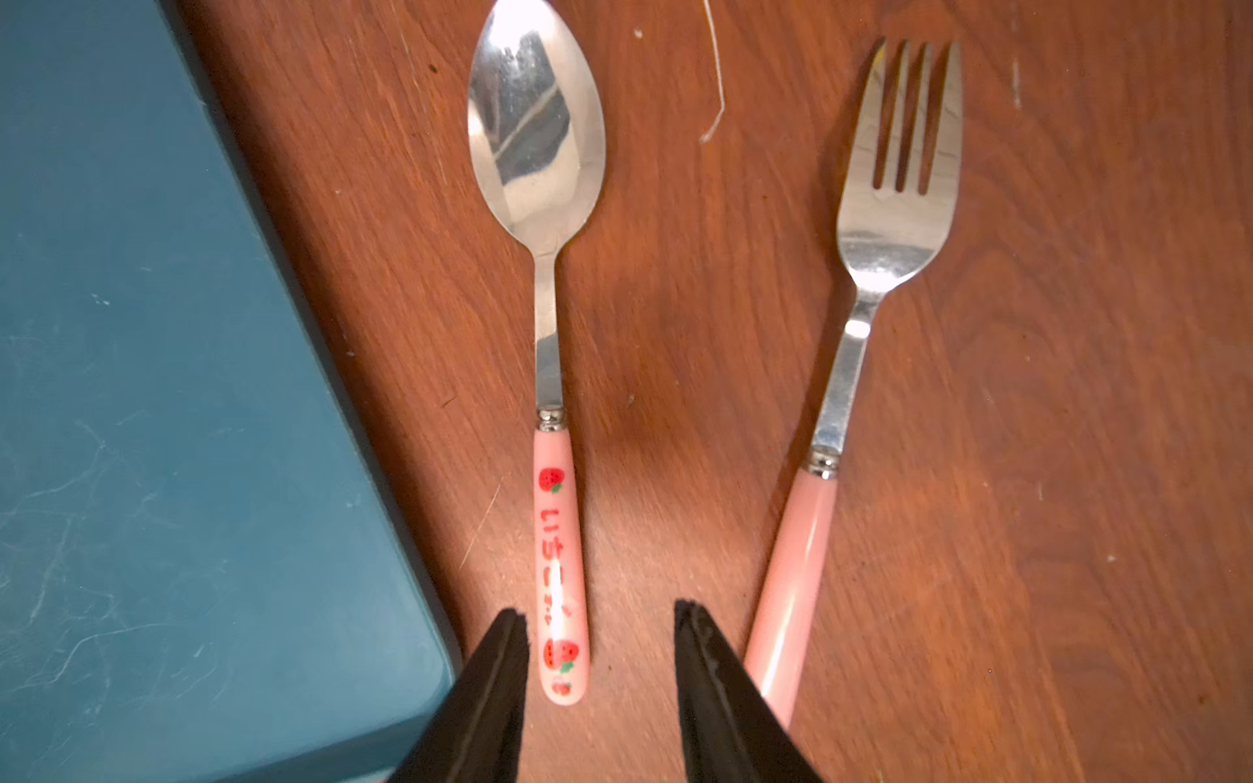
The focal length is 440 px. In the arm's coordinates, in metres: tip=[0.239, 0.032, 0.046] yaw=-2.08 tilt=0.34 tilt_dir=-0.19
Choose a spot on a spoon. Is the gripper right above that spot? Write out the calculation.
Spoon: at (532, 118)
Going straight down, the gripper lands at: (623, 548)
Gap right in the picture ≈ -0.021 m
Gap up in the picture ≈ 0.107 m
Picture right, in the arm's axes = (cos(yaw), sin(yaw)) = (cos(-2.08), sin(-2.08)) = (-0.487, -0.873)
Picture up, in the arm's axes = (-sin(yaw), cos(yaw)) = (0.873, -0.487)
Move = gap right × picture right + gap up × picture up = -0.021 × (-0.487, -0.873) + 0.107 × (0.873, -0.487) = (0.104, -0.034) m
Target = tip + move = (0.239, 0.032) + (0.104, -0.034) = (0.343, -0.002) m
Length of the move = √(0.104² + (-0.034)²) = 0.109 m
Lined up (within 0.02 m)? 0.109 ≥ 0.02, so no
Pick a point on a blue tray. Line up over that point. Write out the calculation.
Blue tray: at (228, 640)
Going straight down, the gripper lands at: (623, 548)
Gap right in the picture ≈ -0.135 m
Gap up in the picture ≈ -0.040 m
Picture right, in the arm's axes = (cos(yaw), sin(yaw)) = (cos(-2.08), sin(-2.08)) = (-0.487, -0.873)
Picture up, in the arm's axes = (-sin(yaw), cos(yaw)) = (0.873, -0.487)
Move = gap right × picture right + gap up × picture up = -0.135 × (-0.487, -0.873) + (-0.040) × (0.873, -0.487) = (0.031, 0.137) m
Target = tip + move = (0.239, 0.032) + (0.031, 0.137) = (0.270, 0.169) m
Length of the move = √(0.031² + 0.137²) = 0.140 m
Lined up already (within 0.02 m)? 0.140 ≥ 0.02, so no
